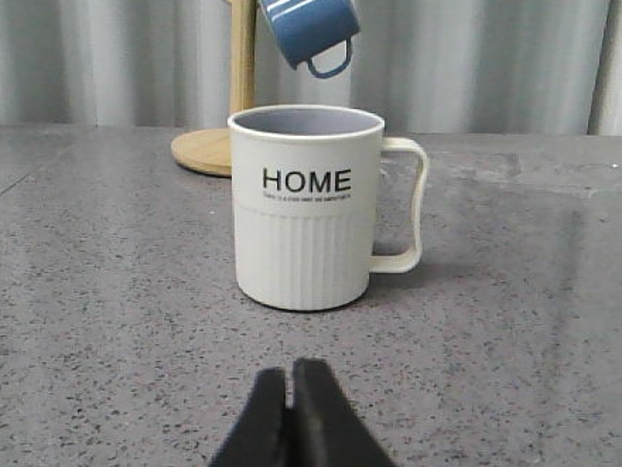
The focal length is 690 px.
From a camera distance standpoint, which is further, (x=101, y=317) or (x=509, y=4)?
(x=509, y=4)

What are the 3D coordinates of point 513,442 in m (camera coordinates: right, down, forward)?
(0.081, 0.083, 0.285)

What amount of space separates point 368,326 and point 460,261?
0.112 metres

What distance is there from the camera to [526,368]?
0.337 meters

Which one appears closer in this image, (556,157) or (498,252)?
(498,252)

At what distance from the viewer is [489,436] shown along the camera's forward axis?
0.288m

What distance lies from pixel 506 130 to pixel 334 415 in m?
0.773

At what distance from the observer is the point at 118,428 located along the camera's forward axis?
280 millimetres

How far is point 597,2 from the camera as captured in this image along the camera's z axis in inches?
29.79

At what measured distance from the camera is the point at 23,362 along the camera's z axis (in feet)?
1.050

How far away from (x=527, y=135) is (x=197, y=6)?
38.8 cm

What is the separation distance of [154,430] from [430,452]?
110mm

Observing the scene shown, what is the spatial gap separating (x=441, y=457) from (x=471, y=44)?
0.601 meters

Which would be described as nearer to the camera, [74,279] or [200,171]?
[74,279]

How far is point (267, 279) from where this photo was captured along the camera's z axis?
37.3 cm

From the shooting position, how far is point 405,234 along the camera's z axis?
1.611 feet

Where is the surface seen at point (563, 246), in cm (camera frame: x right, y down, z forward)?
(17.0, 0.9, 48.0)

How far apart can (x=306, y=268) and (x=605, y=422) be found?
0.507ft

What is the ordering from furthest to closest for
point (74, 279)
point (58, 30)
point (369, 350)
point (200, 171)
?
point (58, 30)
point (200, 171)
point (74, 279)
point (369, 350)

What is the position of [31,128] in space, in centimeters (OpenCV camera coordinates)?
(-30.1, -11.3, 74.0)

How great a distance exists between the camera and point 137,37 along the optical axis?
76.3 cm

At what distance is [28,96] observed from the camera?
77.8 cm

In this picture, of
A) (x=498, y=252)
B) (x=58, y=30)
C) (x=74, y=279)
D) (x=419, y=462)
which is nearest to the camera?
(x=419, y=462)
